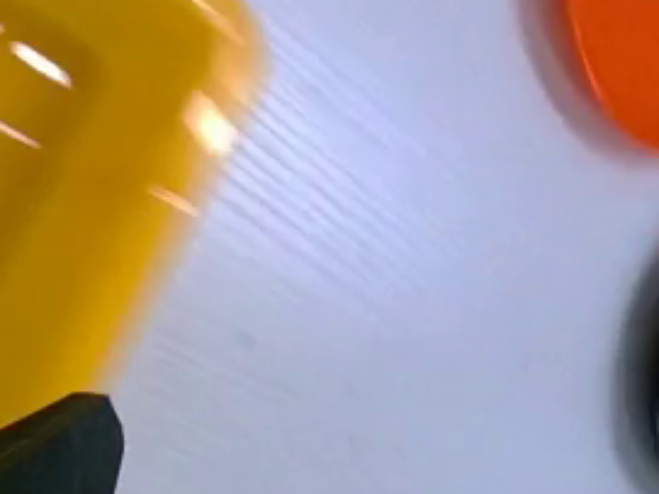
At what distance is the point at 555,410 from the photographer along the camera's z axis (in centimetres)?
37.3

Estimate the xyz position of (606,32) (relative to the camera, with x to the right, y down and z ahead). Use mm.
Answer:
(106, -82, 359)

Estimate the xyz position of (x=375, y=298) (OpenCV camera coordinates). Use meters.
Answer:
(0.016, 0.018, 0.324)

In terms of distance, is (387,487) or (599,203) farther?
(599,203)

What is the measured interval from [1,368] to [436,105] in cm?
16.9

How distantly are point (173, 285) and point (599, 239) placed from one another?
0.178m

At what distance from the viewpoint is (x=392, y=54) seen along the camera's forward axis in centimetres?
31.8

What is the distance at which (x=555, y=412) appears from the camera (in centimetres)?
37.3

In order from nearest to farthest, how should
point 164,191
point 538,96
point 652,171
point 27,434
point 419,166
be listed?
point 27,434 → point 164,191 → point 419,166 → point 538,96 → point 652,171

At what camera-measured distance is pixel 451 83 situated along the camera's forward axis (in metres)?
0.331

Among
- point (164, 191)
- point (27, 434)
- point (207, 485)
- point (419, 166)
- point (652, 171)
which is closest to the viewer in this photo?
point (27, 434)

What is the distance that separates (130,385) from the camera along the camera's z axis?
283 millimetres

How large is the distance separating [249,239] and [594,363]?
16.5 centimetres

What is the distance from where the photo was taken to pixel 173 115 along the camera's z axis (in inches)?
8.90

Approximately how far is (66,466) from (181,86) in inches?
4.56

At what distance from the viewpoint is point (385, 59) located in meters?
0.317

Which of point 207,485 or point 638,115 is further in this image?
point 638,115

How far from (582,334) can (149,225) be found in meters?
0.215

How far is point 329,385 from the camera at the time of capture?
31.8cm

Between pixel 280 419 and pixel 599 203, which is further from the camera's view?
pixel 599 203

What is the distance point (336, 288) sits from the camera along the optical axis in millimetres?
316

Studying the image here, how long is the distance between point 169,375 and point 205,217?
48 millimetres

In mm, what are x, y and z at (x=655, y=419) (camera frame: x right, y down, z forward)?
(142, 75, 400)
